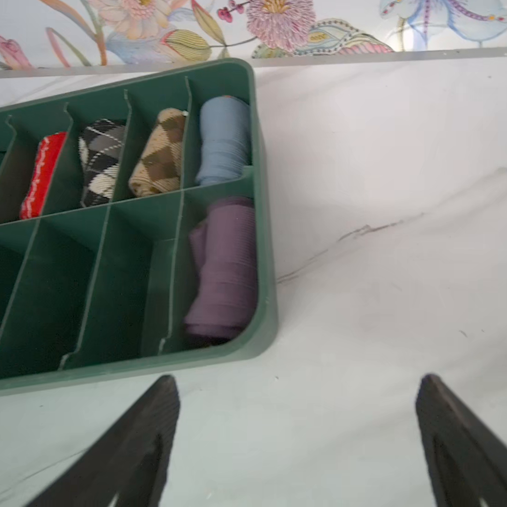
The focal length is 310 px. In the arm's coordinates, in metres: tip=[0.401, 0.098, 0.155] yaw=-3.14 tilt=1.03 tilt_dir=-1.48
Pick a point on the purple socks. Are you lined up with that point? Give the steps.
Purple socks: pixel (220, 270)
Going straight down, the gripper lands at: (319, 407)
Offset right in the picture ≈ -0.058 m
Offset up in the picture ≈ 0.072 m
Picture right, in the arm's axes = (cos(yaw), sin(yaw)) = (cos(-3.14), sin(-3.14)) = (-1.000, -0.002)
Picture up, in the arm's axes = (-sin(yaw), cos(yaw)) = (0.002, -1.000)
Move = offset right × picture right + offset up × picture up = -0.058 × (-1.000, -0.002) + 0.072 × (0.002, -1.000) = (0.058, -0.072) m
Goal = tip + move = (0.401, 0.098) + (0.058, -0.072) = (0.459, 0.026) m
Length of the move = √(0.058² + (-0.072)²) = 0.092 m
Lined up (within 0.02 m)? 0.092 ≥ 0.02, so no
